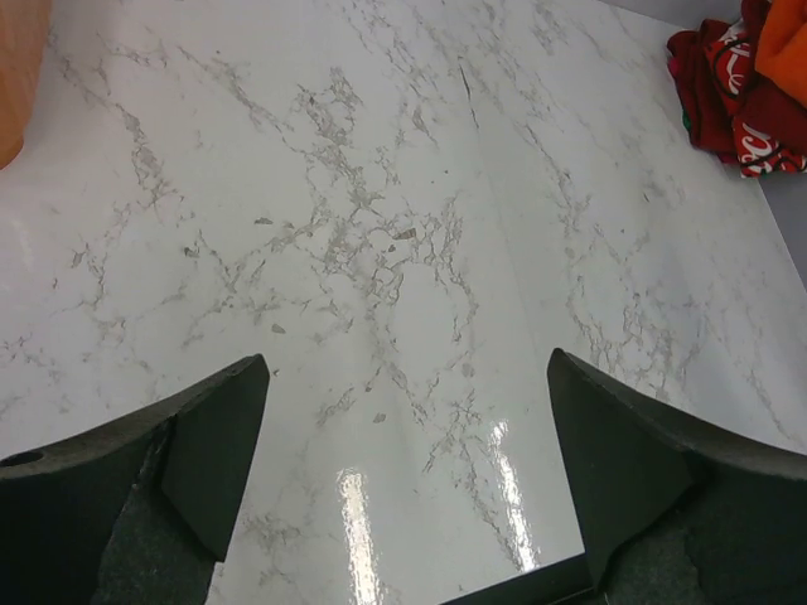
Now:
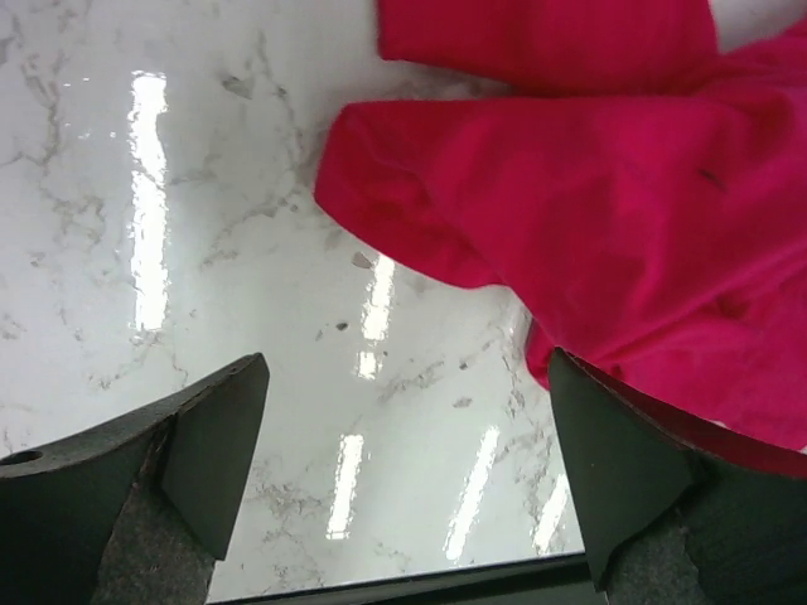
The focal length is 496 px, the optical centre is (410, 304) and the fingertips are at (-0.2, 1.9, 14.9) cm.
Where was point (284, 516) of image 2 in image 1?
[272, 551]
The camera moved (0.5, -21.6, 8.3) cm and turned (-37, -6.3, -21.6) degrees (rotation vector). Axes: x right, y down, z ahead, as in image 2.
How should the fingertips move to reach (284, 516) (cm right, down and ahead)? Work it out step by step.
Match in image 1: (272, 551)
Lens distortion: small
Without the rotation = (272, 551) rotated by (37, 6.3, 21.6) degrees = (321, 165)
Shift in y = 165 - 516 = -351 px
Pixels from centre = 165 - 304 = -139 px
Depth = (focal length · move down - pixels from centre · move ahead) / shift = (496 · (-21.6) - (-139) · 8.3) / (-351) = (-10713.6 - (-1153.7)) / (-351) = -9559.9 / (-351) = 27.2 cm
Right of the camera = (x - centre x) · depth / focal length = (284 - 410) · 27.2 / 496 = -6.9 cm
Down from the camera = (y - centre y) · depth / focal length = (516 - 304) · 27.2 / 496 = 11.6 cm
Offset = (right, down, depth) - fingertips = (-6.9, 11.6, 27.2) - (-0.2, 1.9, 14.9) = (-6.7, 9.7, 12.3) cm
Is that point where the fingertips would close? no
